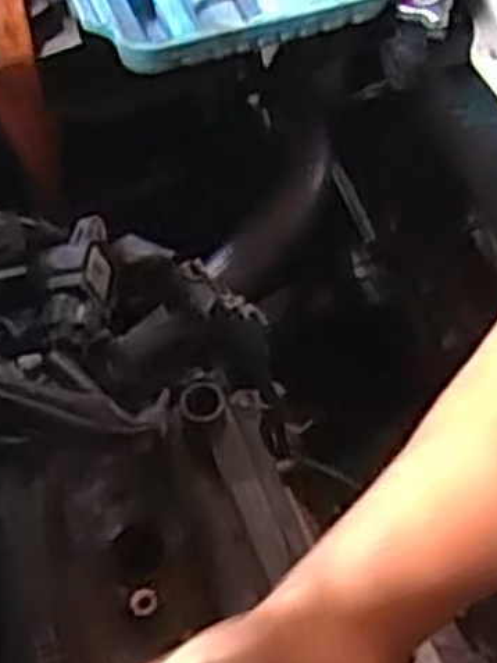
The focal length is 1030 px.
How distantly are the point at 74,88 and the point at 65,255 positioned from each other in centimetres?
22.9

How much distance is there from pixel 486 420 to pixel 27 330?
11.80 inches

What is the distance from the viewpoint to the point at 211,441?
51.2 cm

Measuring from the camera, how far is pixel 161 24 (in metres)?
0.59

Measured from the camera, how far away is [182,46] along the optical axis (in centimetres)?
56.8

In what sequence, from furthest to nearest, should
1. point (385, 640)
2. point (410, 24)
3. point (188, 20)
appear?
point (410, 24), point (188, 20), point (385, 640)

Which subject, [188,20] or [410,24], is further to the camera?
[410,24]

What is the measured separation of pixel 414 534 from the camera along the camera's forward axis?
13.55 inches

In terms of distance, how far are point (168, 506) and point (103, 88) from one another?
330mm

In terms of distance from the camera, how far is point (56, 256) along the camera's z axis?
0.51 metres

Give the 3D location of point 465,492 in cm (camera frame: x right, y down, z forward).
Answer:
(7.2, 5.2, 34.7)

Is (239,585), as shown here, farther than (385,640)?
Yes

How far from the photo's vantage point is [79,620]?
0.47m

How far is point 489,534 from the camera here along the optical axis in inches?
13.75

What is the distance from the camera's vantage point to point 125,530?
0.51 m

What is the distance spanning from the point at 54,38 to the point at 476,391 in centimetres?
42.8

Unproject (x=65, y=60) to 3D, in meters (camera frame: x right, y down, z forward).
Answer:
(-0.123, -0.181, 0.679)

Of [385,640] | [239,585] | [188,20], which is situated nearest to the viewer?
[385,640]

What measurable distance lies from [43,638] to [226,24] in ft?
1.10

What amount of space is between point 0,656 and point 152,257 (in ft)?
0.62

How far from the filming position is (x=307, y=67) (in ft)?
2.47

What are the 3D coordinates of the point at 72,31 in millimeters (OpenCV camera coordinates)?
(-117, -198, 667)

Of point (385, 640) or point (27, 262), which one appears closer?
point (385, 640)
